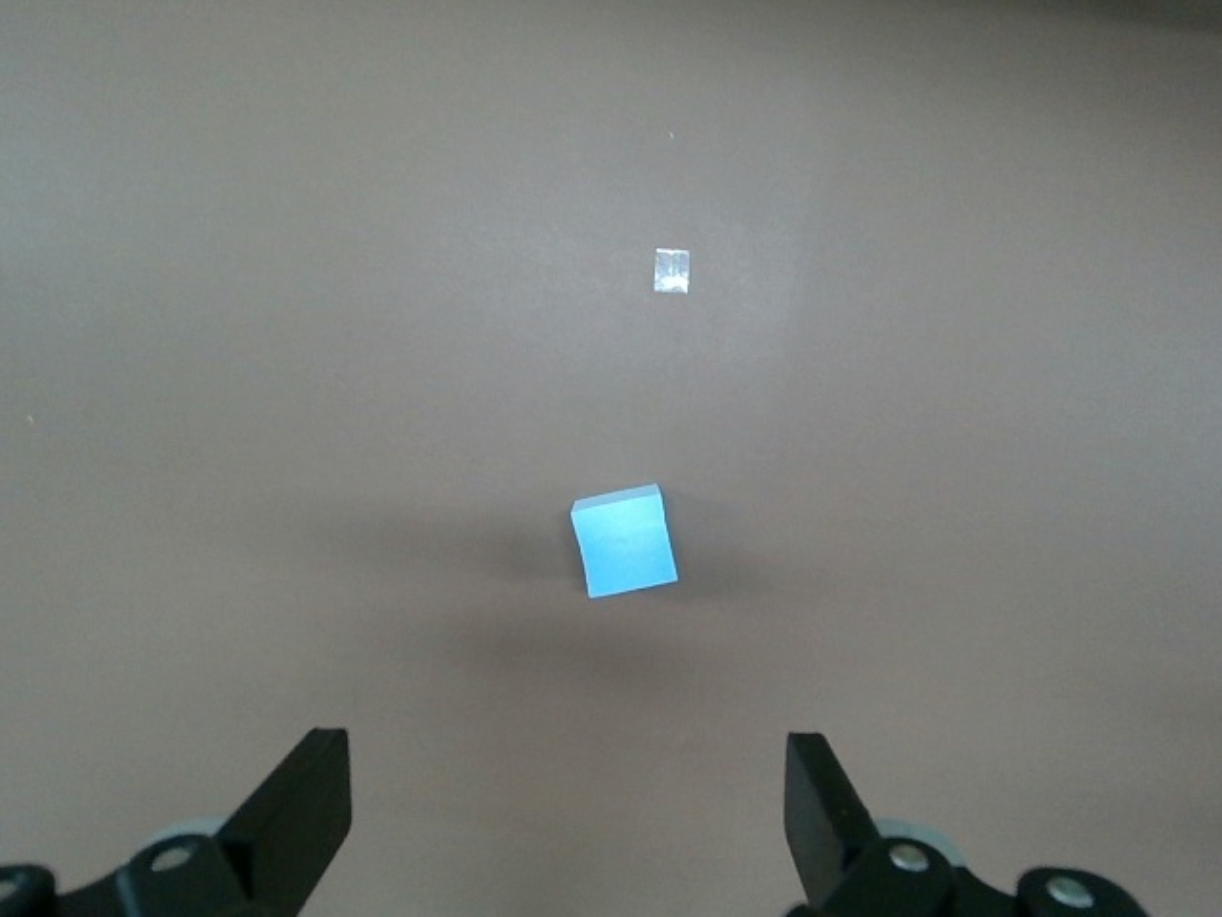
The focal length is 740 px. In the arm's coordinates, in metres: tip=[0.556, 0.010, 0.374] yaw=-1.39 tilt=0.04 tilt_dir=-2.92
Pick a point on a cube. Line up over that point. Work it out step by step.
Cube: at (627, 543)
Going straight down, the gripper lands at: (602, 482)
Error right in the picture ≈ 0.017 m
Error up in the picture ≈ -0.034 m
Picture right, in the arm's axes = (cos(yaw), sin(yaw)) = (cos(-1.39), sin(-1.39)) = (0.180, -0.984)
Picture up, in the arm's axes = (-sin(yaw), cos(yaw)) = (0.984, 0.180)
Move = error right × picture right + error up × picture up = 0.017 × (0.180, -0.984) + (-0.034) × (0.984, 0.180) = (-0.030, -0.023) m
Goal = tip + move = (0.556, 0.010) + (-0.030, -0.023) = (0.526, -0.013) m
Distance to move = √((-0.030)² + (-0.023)²) = 0.038 m
Lined up already (within 0.02 m)? 0.038 ≥ 0.02, so no
